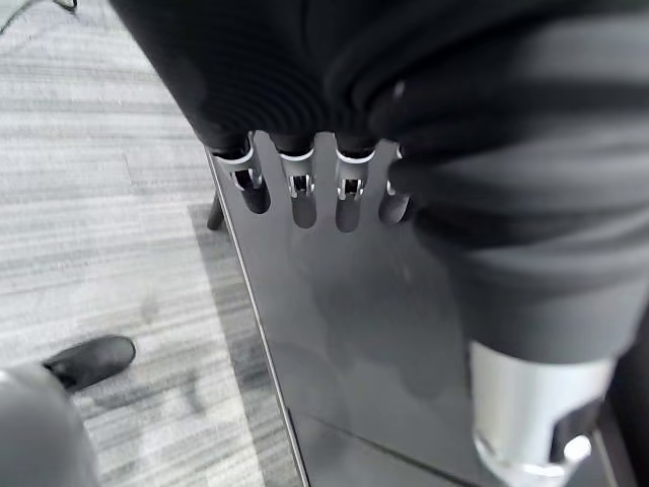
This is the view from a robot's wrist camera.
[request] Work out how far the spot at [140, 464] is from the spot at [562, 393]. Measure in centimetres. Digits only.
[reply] 65.0
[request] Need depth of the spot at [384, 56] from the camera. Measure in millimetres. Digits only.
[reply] 54
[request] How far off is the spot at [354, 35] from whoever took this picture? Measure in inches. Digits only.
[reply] 2.1
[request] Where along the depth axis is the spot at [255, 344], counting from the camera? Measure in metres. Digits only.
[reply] 0.636
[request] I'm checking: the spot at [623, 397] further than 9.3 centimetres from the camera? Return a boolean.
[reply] True
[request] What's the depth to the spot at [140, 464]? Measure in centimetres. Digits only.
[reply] 51.6
